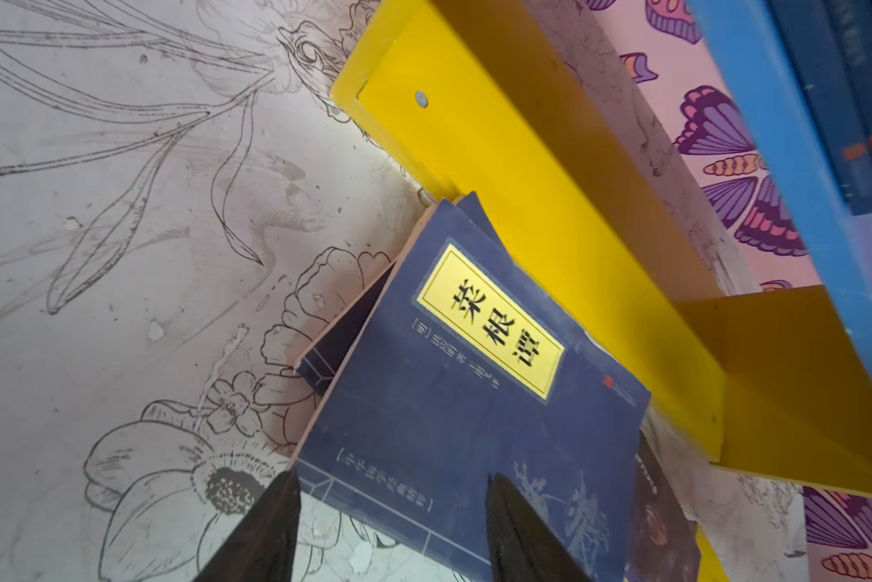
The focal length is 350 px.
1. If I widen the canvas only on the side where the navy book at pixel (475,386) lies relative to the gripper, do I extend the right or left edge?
right
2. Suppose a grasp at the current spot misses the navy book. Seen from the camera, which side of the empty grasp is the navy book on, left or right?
right
